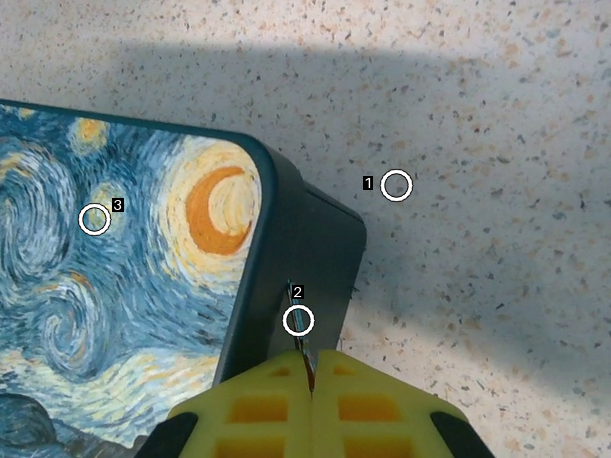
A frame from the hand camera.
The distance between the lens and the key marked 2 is 9.1 cm.
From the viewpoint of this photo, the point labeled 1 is 14.3 cm away.
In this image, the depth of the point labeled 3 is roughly 9.7 cm.
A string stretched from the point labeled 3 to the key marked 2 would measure 5.9 cm.
